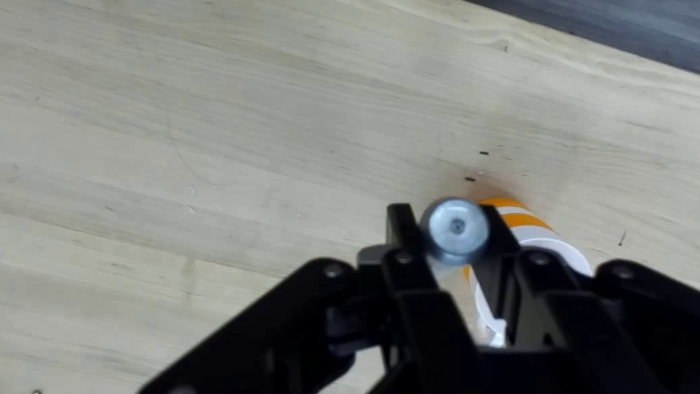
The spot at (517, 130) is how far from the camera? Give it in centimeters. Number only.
35.7
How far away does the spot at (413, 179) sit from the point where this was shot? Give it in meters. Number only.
0.368
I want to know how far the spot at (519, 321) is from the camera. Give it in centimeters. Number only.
12.6
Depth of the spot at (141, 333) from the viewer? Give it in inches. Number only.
16.0
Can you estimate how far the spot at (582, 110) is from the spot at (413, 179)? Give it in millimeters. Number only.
130
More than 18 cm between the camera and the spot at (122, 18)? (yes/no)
yes
